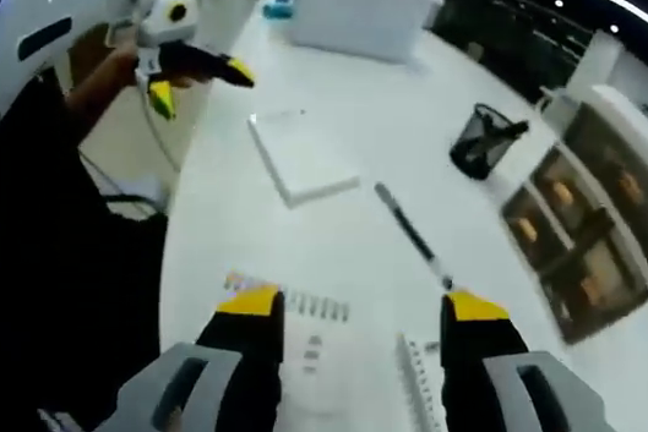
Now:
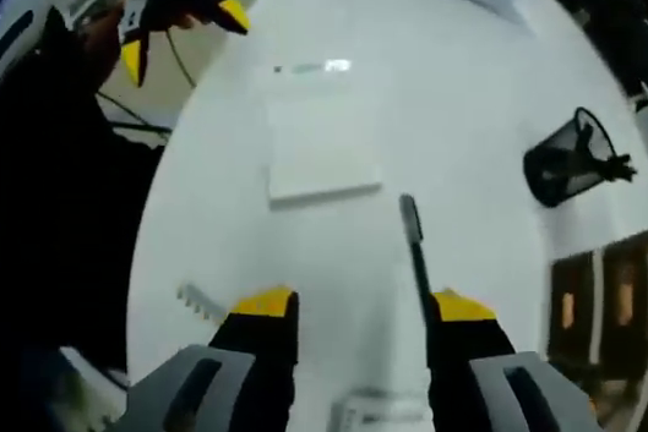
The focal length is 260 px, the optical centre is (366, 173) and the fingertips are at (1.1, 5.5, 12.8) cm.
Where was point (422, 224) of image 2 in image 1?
[397, 199]
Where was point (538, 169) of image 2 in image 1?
[462, 155]
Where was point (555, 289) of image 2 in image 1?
[511, 222]
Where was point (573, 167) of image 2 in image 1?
[487, 143]
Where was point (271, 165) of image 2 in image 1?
[281, 171]
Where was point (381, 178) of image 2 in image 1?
[359, 171]
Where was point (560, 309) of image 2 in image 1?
[521, 230]
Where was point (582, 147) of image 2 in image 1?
[488, 130]
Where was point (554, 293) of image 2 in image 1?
[512, 225]
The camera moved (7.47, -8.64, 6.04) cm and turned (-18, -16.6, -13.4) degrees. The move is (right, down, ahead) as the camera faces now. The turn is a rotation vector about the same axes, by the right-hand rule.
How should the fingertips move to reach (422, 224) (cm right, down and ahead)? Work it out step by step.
Same point in image 1: (397, 199)
Lens distortion: small
Without the rotation = (397, 199) rotated by (18, 16.6, 13.4) degrees = (482, 132)
Shift in y = 132 - 224 = -92 px
Pixels from centre = 132 - 173 = -41 px
Depth = (focal length · move down - pixels from centre · move ahead) / shift = (260 · (-8.64) - (-41) · 6.04) / (-92) = (-2246.4 - (-247.64)) / (-92) = -1998.76 / (-92) = 21.7 cm
Right of the camera ≈ 4.8 cm
Down from the camera ≈ 4.4 cm
Offset = (right, down, depth) - fingertips = (4.8, 4.4, 21.7) - (1.1, 5.5, 12.8) = (3.7, -1.1, 8.9) cm
Between the fingers? no
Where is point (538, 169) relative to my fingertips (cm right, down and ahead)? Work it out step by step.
Same point in image 1: (462, 155)
Lens distortion: large, but it mostly cancels out here
Without the rotation = (462, 155) rotated by (18, 16.6, 13.4) degrees = (585, 97)
Shift in y = 97 - 169 = -72 px
Pixels from centre = 97 - 173 = -76 px
Depth = (focal length · move down - pixels from centre · move ahead) / shift = (260 · (-8.64) - (-76) · 6.04) / (-72) = (-2246.4 - (-459.04)) / (-72) = -1787.36 / (-72) = 24.8 cm
Right of the camera ≈ 19.5 cm
Down from the camera ≈ -0.5 cm
Offset = (right, down, depth) - fingertips = (19.5, -0.5, 24.8) - (1.1, 5.5, 12.8) = (18.4, -6.0, 12.0) cm
Between the fingers? no
